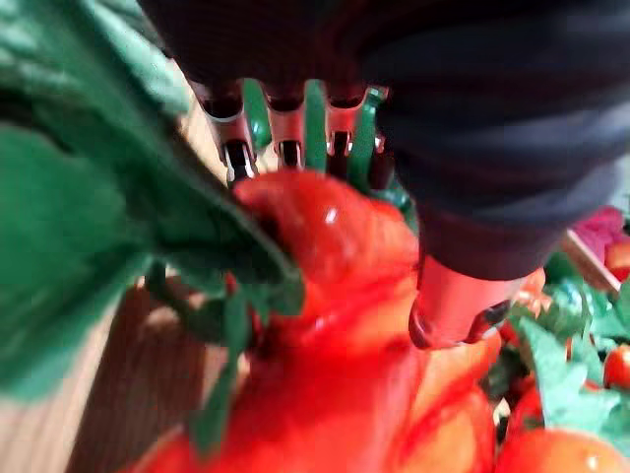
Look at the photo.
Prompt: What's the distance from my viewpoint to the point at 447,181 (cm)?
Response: 5.8 centimeters.

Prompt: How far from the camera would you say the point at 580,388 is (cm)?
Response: 13.8 centimeters.

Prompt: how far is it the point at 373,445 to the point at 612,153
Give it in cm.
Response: 10.2 centimeters.

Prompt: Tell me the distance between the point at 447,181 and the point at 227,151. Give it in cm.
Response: 11.2 centimeters.

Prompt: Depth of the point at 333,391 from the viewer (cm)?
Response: 10.7 centimeters.

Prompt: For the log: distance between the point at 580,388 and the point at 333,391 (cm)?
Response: 12.1 centimeters.

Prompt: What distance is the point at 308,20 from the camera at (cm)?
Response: 5.5 centimeters.

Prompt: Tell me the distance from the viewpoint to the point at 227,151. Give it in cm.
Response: 13.9 centimeters.

